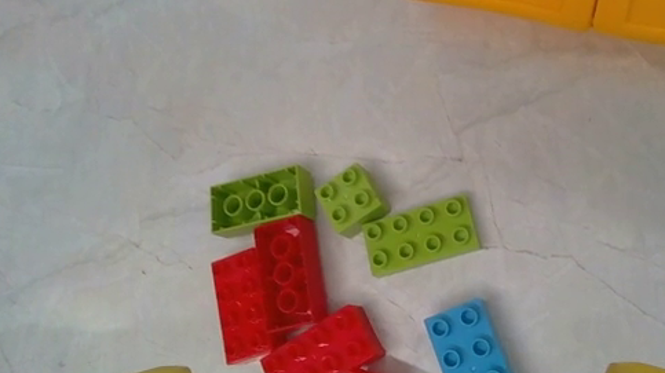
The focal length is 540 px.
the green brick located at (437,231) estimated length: 6.2 cm
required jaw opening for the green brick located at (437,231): 3.1 cm
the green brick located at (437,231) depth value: 30.3 cm
